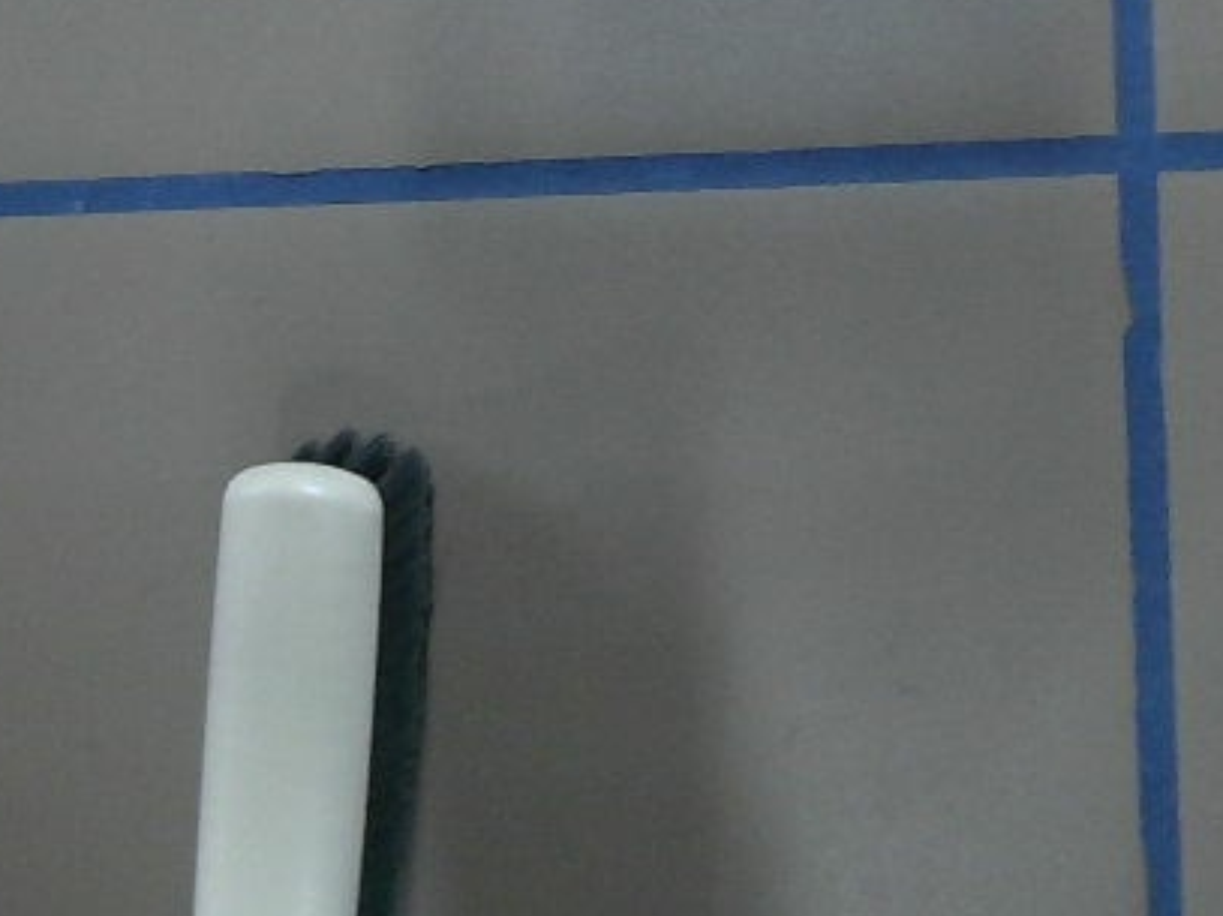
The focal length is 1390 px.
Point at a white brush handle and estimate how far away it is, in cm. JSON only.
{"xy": [298, 587], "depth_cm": 32.6}
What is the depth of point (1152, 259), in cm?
35.9
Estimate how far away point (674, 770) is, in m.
0.370
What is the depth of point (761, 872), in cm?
36.7
